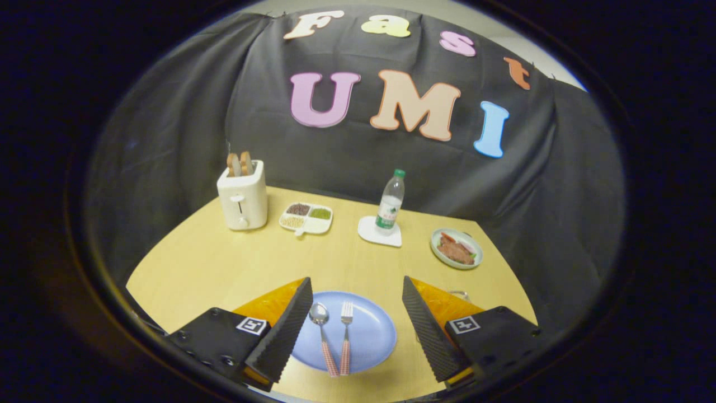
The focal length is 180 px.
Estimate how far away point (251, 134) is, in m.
0.70
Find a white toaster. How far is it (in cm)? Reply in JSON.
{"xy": [242, 201], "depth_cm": 41.9}
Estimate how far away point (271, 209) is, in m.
0.60
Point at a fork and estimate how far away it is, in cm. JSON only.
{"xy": [345, 336], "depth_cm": 24.7}
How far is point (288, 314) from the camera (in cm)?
8.2
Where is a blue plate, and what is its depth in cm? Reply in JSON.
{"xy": [372, 331], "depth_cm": 26.2}
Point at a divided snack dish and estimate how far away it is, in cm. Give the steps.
Position in the image: (306, 219)
Endpoints: (280, 217), (332, 222)
Size in pixels = sqrt((332 - 280)^2 + (222 - 217)^2) = 52 px
Real size: about 16.8 cm
Distance from the camera = focal length * real size / size in pixels = 180 * 16.8 / 52 = 58.2 cm
